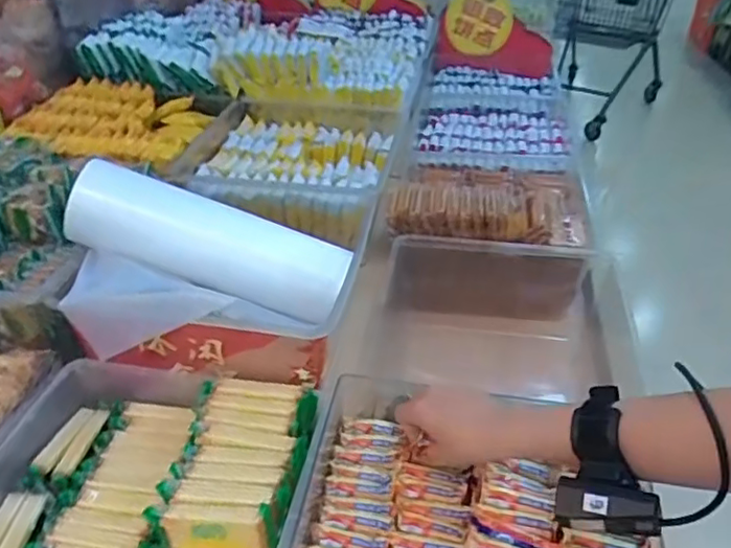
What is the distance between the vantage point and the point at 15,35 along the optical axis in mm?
1063

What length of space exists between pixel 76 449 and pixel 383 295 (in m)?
0.48

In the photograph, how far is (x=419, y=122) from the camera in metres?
1.31

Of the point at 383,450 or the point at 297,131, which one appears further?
the point at 297,131

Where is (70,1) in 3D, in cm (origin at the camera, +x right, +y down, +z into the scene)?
(-49.3, -45.5, 107.1)

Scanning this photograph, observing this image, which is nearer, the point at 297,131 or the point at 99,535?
the point at 99,535

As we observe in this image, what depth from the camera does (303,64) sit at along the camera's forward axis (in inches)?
39.56

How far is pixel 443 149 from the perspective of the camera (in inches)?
48.14

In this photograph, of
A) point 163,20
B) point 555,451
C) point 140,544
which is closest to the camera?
point 555,451

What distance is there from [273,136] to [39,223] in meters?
0.39

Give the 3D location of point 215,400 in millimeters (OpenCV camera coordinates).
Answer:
(-148, 125, 634)

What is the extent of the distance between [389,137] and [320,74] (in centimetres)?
15.5

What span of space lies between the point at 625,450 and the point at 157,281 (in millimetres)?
439

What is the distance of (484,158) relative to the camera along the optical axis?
1.17 metres

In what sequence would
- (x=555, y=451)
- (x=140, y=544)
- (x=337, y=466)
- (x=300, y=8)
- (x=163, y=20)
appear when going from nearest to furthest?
(x=555, y=451), (x=140, y=544), (x=337, y=466), (x=163, y=20), (x=300, y=8)

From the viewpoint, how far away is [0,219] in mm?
762

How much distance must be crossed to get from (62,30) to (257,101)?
0.35m

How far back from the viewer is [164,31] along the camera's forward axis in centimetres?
112.0

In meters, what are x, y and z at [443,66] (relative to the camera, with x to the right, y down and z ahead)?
(0.189, -0.500, 1.545)

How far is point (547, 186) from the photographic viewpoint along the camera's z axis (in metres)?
1.08

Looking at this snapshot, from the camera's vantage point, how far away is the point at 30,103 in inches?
40.46

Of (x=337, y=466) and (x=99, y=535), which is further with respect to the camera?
(x=337, y=466)

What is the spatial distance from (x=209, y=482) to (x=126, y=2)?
3.276ft
